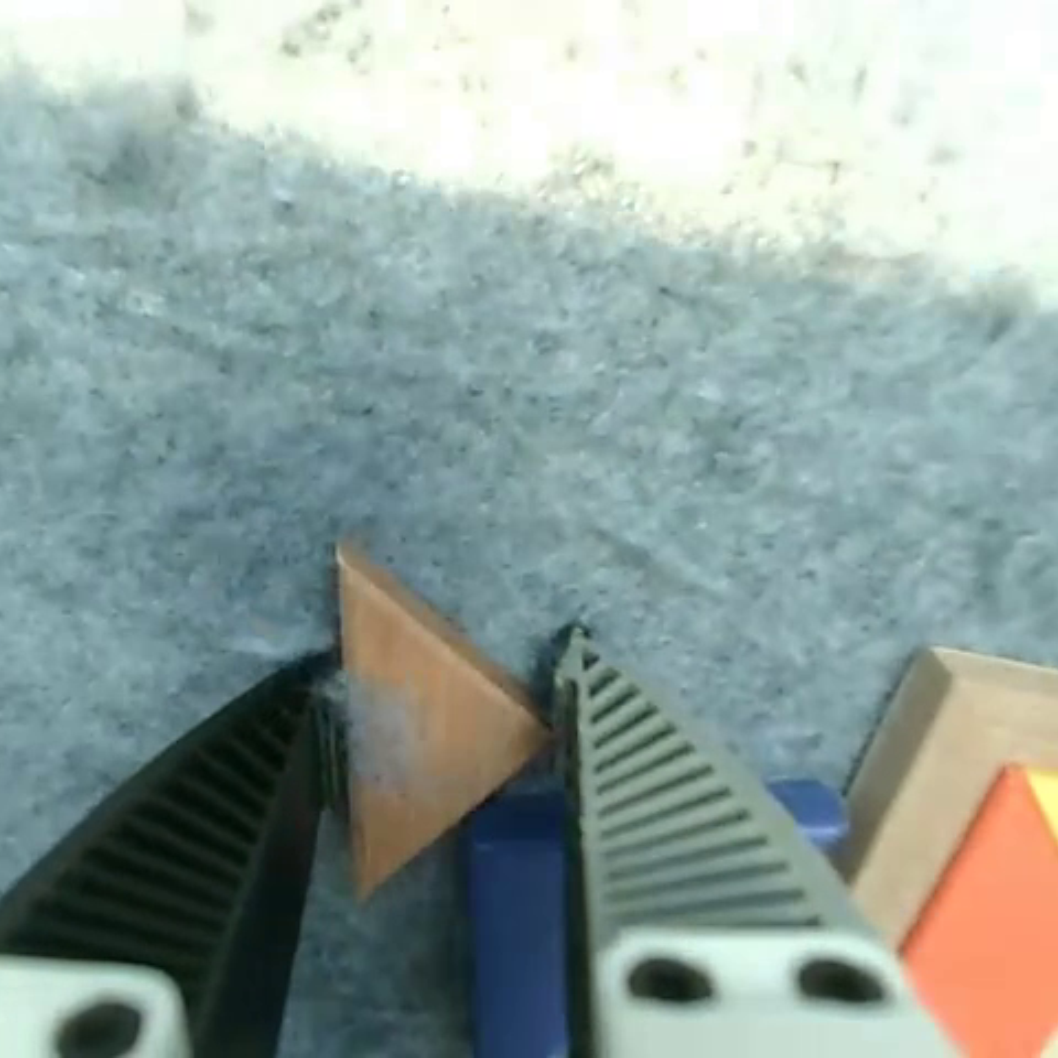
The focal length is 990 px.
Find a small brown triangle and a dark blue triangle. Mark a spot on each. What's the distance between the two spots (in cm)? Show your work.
Small brown triangle: pixel (417, 715), depth ≈ 11.1 cm
Dark blue triangle: pixel (527, 913), depth ≈ 12.3 cm
Offset in the image plane ≈ 3.0 cm
Depth offset = 12.3 - 11.1 = 1.2 cm
Total distance = √(offset in the image plane² + depth offset²) = √(3.0² + 1.2²) = 3.2 cm
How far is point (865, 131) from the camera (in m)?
0.093
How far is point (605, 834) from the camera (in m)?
0.091
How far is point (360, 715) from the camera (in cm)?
11.1
